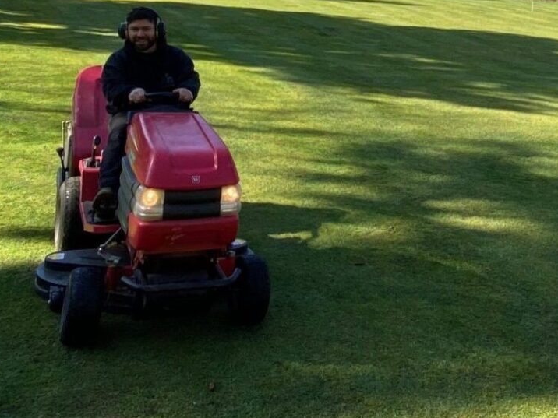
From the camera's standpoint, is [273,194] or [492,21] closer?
[273,194]

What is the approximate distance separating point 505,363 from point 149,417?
5.10ft

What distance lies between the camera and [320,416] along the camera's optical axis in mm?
3157

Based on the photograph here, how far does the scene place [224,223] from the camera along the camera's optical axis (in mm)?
3547

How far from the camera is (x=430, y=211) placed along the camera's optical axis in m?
5.80

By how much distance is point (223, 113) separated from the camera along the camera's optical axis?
8685 mm

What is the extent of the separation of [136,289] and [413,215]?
267cm

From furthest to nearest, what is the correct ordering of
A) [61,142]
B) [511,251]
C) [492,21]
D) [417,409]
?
[492,21] → [61,142] → [511,251] → [417,409]

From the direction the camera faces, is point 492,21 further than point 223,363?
Yes

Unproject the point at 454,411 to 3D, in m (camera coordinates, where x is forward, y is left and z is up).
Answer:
(3.22, -0.69, -0.79)

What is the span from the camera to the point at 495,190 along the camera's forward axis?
6.43 m

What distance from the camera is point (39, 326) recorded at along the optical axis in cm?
385

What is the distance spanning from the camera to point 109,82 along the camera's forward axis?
4.19 m

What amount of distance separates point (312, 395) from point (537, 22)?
73.7 feet

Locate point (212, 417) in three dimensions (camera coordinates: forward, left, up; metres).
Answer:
(3.15, 0.24, -0.77)

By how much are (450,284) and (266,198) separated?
181 centimetres

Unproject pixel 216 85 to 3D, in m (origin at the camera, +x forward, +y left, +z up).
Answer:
(10.23, 0.77, 1.54)

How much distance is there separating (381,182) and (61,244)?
2.80 metres

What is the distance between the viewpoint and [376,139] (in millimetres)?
7831

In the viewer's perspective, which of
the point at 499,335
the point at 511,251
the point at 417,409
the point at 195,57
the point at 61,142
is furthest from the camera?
the point at 195,57

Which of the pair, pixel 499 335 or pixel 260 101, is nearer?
pixel 499 335

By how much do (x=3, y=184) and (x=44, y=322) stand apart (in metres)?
2.31

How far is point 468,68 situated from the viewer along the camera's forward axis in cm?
1323
